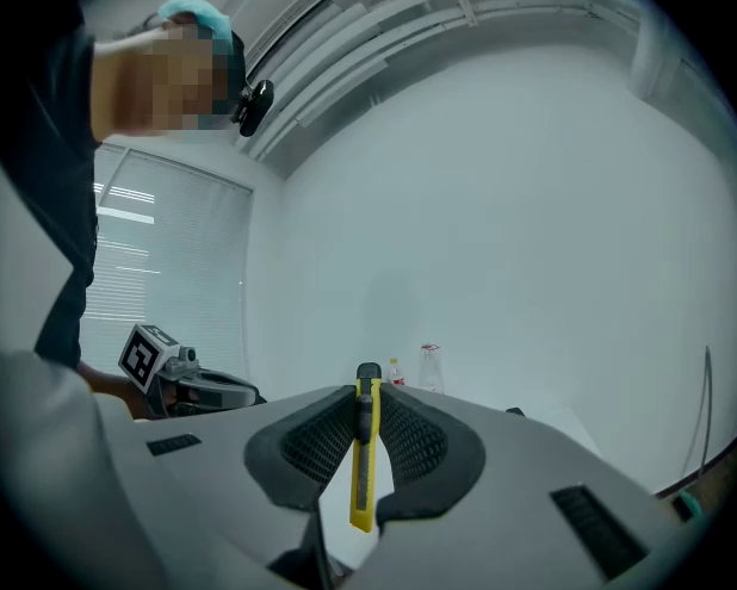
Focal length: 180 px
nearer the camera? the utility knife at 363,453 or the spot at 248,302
The utility knife at 363,453.
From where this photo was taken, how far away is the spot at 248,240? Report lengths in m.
1.237 m.
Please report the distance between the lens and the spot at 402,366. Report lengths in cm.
72.7 cm.
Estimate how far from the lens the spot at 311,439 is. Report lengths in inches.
2.5 in.
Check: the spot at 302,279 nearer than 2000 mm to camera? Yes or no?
Yes.
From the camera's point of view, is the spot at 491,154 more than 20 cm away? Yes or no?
Yes.
